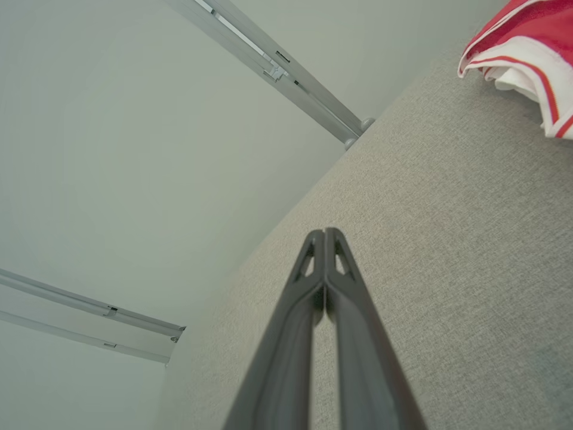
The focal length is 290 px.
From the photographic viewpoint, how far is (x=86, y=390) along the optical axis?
81.1 cm

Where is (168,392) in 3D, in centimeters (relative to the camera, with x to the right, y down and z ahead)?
(-22.0, 33.2, 56.2)

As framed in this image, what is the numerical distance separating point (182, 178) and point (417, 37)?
1.907 ft

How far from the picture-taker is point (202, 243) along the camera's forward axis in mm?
805

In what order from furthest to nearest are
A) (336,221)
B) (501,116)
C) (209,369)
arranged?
(209,369) > (336,221) > (501,116)

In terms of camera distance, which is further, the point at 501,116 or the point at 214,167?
the point at 214,167

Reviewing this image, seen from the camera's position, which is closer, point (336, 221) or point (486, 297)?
point (486, 297)

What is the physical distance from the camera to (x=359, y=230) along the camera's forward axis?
1.010 feet

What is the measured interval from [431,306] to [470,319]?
0.094 ft

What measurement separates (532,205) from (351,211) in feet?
0.592

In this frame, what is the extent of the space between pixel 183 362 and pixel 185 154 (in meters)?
0.421

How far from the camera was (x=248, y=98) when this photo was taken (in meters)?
0.606

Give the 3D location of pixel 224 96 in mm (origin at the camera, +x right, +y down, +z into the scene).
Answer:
(-124, -239, 601)

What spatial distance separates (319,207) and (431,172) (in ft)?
0.575

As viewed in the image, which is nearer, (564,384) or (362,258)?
(564,384)

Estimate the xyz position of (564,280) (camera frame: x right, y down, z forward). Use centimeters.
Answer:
(15.6, 3.7, 14.7)

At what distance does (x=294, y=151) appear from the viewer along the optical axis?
671 mm

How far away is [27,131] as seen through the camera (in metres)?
0.615

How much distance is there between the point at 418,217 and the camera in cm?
25.0

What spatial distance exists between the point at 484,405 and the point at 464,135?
21.0 cm

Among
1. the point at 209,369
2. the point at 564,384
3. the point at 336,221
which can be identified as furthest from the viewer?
the point at 209,369

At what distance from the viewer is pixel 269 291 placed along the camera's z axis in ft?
1.337

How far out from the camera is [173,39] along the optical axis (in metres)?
0.540
